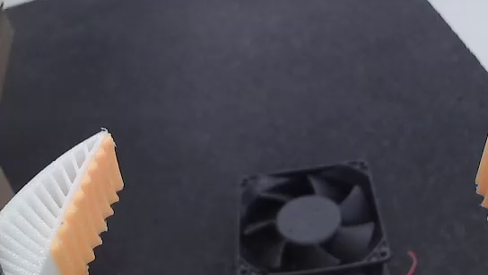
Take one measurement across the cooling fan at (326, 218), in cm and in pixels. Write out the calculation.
Real size ≈ 9.3 cm
Edges: (239, 218), (379, 218)
Size in pixels = 379 − 239 = 140 px
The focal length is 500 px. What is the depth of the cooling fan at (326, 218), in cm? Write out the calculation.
Distance = focal length × real size / size in pixels = 500 × 9.3 / 140 = 33.2 cm
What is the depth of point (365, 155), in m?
0.40
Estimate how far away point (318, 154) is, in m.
0.41
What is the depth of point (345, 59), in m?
0.55
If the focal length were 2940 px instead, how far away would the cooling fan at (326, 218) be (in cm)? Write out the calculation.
Distance = focal length × real size / size in pixels = 2940 × 9.3 / 140 = 195.3 cm
